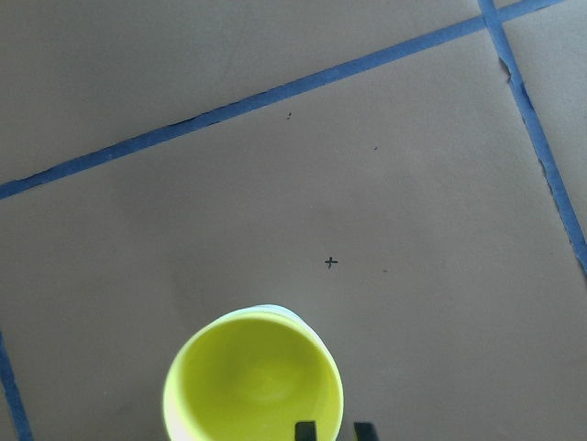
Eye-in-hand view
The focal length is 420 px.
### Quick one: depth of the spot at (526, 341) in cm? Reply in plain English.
The camera is separated from the spot at (526, 341) by 29 centimeters.

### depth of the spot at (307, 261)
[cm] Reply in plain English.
The distance from the camera to the spot at (307, 261) is 29 centimeters.

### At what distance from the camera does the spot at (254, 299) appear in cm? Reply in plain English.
Seen from the camera, the spot at (254, 299) lies at a depth of 29 centimeters.

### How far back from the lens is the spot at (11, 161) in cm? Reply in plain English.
From the viewpoint of this photo, the spot at (11, 161) is 30 centimeters away.

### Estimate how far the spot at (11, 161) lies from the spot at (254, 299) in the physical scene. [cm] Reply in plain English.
The distance separating the spot at (254, 299) and the spot at (11, 161) is roughly 20 centimeters.

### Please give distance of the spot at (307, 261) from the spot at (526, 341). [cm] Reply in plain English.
Measured point to point, the spot at (307, 261) and the spot at (526, 341) are 16 centimeters apart.

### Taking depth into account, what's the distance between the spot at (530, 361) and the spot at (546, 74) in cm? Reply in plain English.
The segment joining the spot at (530, 361) and the spot at (546, 74) has a length of 20 centimeters.

